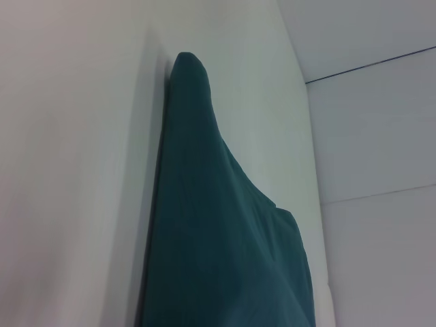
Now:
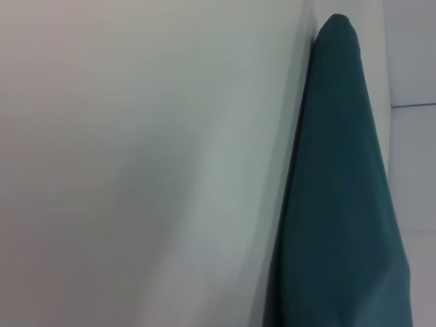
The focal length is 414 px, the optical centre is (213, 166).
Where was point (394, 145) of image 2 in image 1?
[315, 120]
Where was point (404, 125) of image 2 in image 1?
[320, 99]
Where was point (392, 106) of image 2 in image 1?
[306, 82]
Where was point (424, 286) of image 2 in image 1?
[363, 252]
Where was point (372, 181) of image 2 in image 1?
[219, 228]
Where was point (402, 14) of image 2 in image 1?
out of view
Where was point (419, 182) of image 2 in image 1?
[343, 152]
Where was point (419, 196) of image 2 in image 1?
[345, 166]
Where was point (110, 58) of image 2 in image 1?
out of view
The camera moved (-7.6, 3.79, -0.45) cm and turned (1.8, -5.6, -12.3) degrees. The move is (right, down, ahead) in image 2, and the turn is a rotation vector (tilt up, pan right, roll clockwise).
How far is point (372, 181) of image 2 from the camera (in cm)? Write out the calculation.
In image 1: (219, 228)
Lens distortion: small
Without the rotation = (219, 228) rotated by (-1.8, 5.6, 12.3) degrees = (245, 246)
Disparity in x = 245 − 372 = -127 px
Pixels from centre = 245 − 213 = 32 px
Depth = (focal length × move right − pixels from centre × move ahead) / disparity = (414 × (-7.6) − 32 × (-0.45)) / (-127) = (-3146.4 − (-14.4)) / (-127) = -3132 / (-127) = 24.7 cm
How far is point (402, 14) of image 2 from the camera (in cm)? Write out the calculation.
In image 1: out of view, so can't triangulate
Depth ≈ 94.0 cm
